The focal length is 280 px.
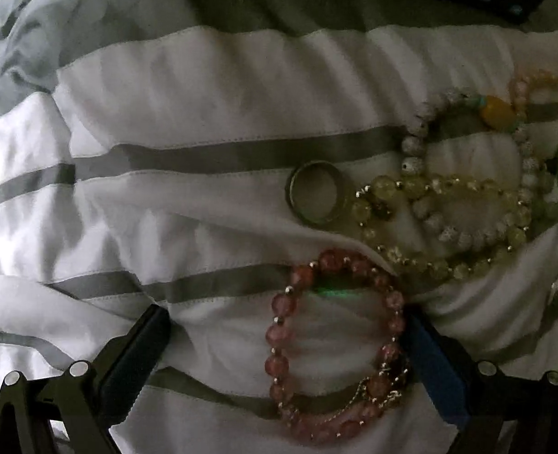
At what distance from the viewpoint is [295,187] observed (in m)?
0.088

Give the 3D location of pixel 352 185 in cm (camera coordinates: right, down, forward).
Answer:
(2.4, -1.4, 9.0)

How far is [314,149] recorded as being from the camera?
0.088 m

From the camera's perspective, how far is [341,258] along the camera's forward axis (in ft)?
0.293

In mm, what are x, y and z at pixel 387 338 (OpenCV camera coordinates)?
(40, 41, 93)

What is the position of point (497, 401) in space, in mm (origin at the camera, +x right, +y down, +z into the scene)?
(55, 44, 44)

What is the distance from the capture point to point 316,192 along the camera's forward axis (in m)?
0.089

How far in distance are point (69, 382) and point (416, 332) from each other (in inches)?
4.54

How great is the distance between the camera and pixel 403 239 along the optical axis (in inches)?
3.60

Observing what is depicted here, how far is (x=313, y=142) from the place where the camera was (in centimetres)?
8.8

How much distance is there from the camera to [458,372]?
60 millimetres

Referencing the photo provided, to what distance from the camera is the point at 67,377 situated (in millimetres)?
56

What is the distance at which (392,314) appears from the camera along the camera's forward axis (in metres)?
0.092
